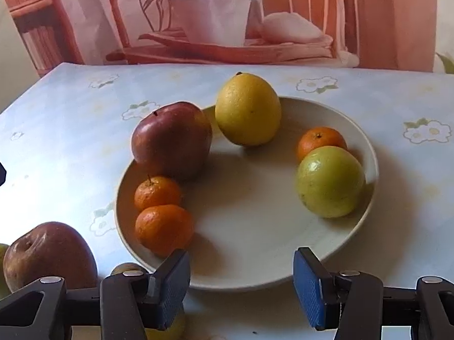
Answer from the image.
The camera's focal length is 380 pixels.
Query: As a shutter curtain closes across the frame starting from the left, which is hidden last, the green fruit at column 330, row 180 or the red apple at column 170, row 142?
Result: the green fruit
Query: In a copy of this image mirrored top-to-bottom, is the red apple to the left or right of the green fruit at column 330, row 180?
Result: left
